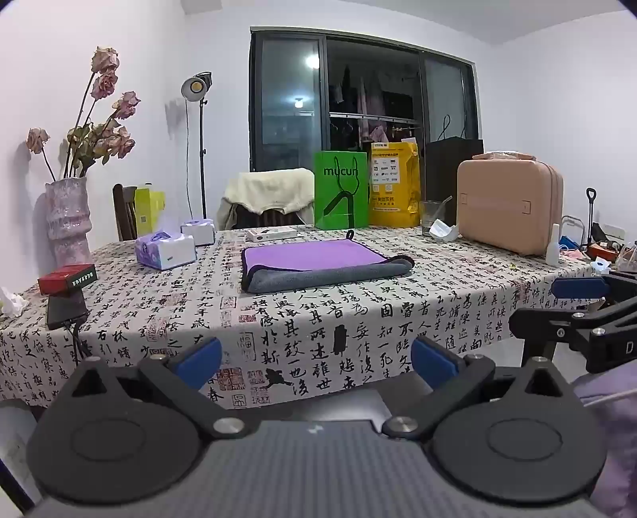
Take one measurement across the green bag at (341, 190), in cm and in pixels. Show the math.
Actual span ~ 18.4 cm
Edges: (315, 190), (368, 190)
Span in the image = 368 - 315 = 53 px
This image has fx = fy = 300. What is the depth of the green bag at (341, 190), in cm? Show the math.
Distance = focal length * actual span / span in the image = 300 * 18.4 / 53 = 104.2 cm
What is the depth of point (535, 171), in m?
0.524
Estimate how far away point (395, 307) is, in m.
0.390
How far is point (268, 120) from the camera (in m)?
2.307
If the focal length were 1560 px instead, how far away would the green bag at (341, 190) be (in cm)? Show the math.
Distance = focal length * actual span / span in the image = 1560 * 18.4 / 53 = 541.6 cm
